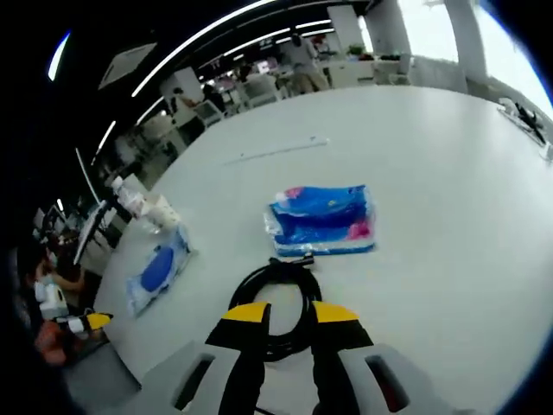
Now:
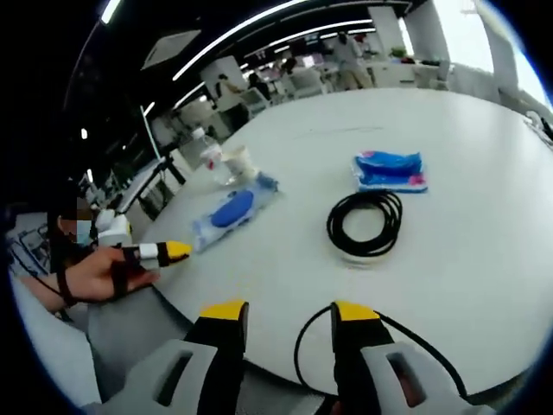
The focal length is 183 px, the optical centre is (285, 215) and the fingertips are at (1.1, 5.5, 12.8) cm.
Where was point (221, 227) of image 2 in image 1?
[148, 292]
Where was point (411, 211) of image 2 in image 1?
[346, 286]
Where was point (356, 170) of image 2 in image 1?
[272, 225]
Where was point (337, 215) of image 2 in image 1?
[243, 297]
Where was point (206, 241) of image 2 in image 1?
[137, 307]
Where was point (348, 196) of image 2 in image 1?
[257, 270]
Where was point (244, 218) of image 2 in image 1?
[163, 285]
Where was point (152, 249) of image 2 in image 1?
[78, 324]
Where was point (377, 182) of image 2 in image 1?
[301, 240]
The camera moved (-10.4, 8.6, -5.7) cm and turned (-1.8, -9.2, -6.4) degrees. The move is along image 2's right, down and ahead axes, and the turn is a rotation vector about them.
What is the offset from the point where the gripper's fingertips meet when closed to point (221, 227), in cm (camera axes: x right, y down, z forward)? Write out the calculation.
Match in image 1: (148, 292)
Lens distortion: too large to triangulate
Depth by eye ~ 35.6 cm
Right of the camera ~ -12.9 cm
Down from the camera ~ 2.4 cm
From the fingertips = (right, down, depth) - fingertips = (-12.9, 2.4, 35.6) - (1.1, 5.5, 12.8) = (-14.0, -3.1, 22.8) cm
If I closed now, would that point be between the fingertips? no
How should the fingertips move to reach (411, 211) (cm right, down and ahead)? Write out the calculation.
Match in image 1: (346, 286)
Lens distortion: too large to triangulate
Depth by eye ~ 22.5 cm
Right of the camera ~ 18.8 cm
Down from the camera ~ -0.7 cm
From the fingertips = (right, down, depth) - fingertips = (18.8, -0.7, 22.5) - (1.1, 5.5, 12.8) = (17.7, -6.2, 9.7) cm
If I closed now, would that point be between the fingertips? no
